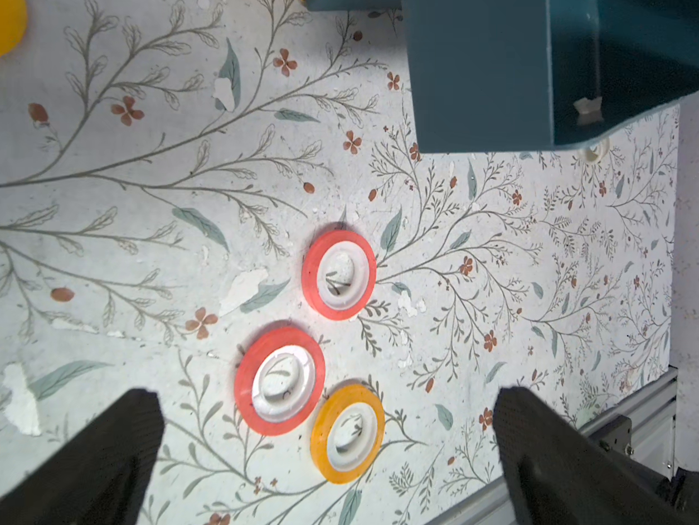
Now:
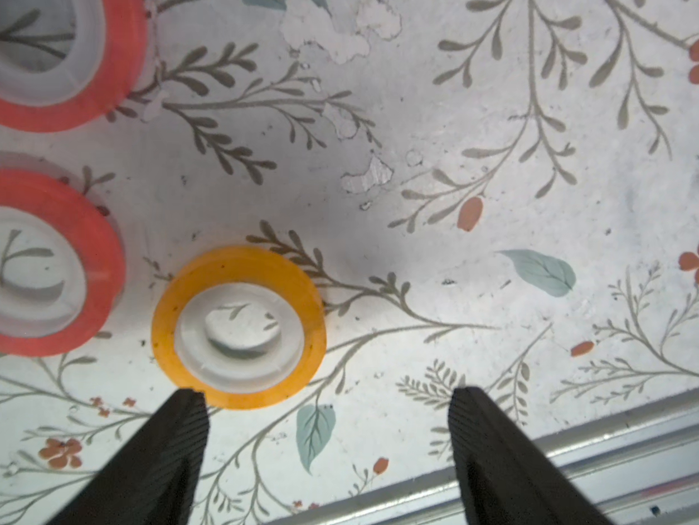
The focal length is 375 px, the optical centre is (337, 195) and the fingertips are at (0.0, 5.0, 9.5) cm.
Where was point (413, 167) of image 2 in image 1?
[418, 361]
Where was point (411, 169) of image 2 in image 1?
[417, 362]
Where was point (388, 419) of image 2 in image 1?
[381, 502]
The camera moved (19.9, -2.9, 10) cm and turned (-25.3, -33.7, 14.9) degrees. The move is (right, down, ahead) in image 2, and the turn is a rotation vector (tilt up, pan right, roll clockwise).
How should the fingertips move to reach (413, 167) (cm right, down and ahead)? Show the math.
Same point in image 1: (418, 361)
Lens distortion: small
Without the rotation = (418, 361) rotated by (25.3, 33.7, -14.9) degrees = (735, 142)
Shift in x = 735 - 413 = 322 px
Pixels from centre = 735 - 337 = 398 px
Depth = (focal length * move right - pixels from centre * move ahead) / shift = (375 * 19.9 - 398 * 10) / 322 = (7462.5 - 3980) / 322 = 3482.5 / 322 = 10.8 cm
Right of the camera = (x - centre x) * depth / focal length = (413 - 337) * 10.8 / 375 = 2.2 cm
Down from the camera = (y - centre y) * depth / focal length = (167 - 195) * 10.8 / 375 = -0.8 cm
From the fingertips = (right, down, depth) - fingertips = (2.2, -0.8, 10.8) - (0.0, 5.0, 9.5) = (2.2, -5.8, 1.3) cm
Would closing now pinch that exact spot? no
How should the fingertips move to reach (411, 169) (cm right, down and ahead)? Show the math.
Same point in image 1: (417, 362)
Lens distortion: small
Without the rotation = (417, 362) rotated by (25.3, 33.7, -14.9) degrees = (733, 144)
Shift in x = 733 - 411 = 322 px
Pixels from centre = 733 - 337 = 396 px
Depth = (focal length * move right - pixels from centre * move ahead) / shift = (375 * 19.9 - 396 * 10) / 322 = (7462.5 - 3960) / 322 = 3502.5 / 322 = 10.9 cm
Right of the camera = (x - centre x) * depth / focal length = (411 - 337) * 10.9 / 375 = 2.2 cm
Down from the camera = (y - centre y) * depth / focal length = (169 - 195) * 10.9 / 375 = -0.8 cm
From the fingertips = (right, down, depth) - fingertips = (2.2, -0.8, 10.9) - (0.0, 5.0, 9.5) = (2.2, -5.8, 1.4) cm
Would closing now pinch that exact spot? no
